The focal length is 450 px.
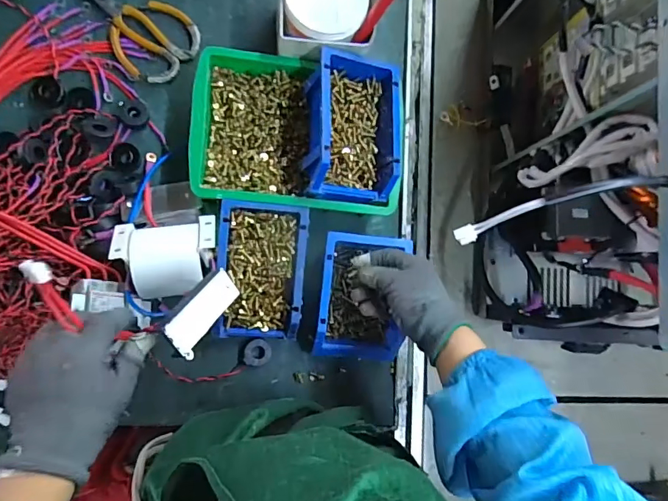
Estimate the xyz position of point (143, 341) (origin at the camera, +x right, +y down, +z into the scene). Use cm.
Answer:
(-16.5, 7.9, 39.2)

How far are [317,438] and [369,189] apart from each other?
31.8 cm

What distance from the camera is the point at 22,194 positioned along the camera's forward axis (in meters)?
0.522

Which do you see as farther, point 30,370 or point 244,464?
point 30,370

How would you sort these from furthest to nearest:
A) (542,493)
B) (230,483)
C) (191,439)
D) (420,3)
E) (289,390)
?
1. (420,3)
2. (289,390)
3. (191,439)
4. (542,493)
5. (230,483)

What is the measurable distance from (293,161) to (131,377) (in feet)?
1.015

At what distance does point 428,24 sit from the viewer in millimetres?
667

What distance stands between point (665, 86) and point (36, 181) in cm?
63.7

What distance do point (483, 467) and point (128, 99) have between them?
1.893ft

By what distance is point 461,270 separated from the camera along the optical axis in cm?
64.9

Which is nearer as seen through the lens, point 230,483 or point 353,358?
point 230,483

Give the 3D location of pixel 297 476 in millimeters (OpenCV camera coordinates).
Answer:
(-20, 126, 252)

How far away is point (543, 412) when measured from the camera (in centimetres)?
38.8

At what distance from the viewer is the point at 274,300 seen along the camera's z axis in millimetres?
547

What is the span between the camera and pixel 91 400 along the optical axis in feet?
1.108

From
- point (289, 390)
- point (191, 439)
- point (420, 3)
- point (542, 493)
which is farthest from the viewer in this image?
point (420, 3)

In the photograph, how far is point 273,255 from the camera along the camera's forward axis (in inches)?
21.36

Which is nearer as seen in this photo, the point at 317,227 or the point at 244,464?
the point at 244,464

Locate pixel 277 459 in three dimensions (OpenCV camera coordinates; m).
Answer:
(-0.034, 0.124, 0.269)

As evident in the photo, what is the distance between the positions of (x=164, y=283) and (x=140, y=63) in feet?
0.969

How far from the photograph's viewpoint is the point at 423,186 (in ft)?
2.137

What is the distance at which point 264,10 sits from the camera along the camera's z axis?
2.007 feet

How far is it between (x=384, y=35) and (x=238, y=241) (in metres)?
0.364
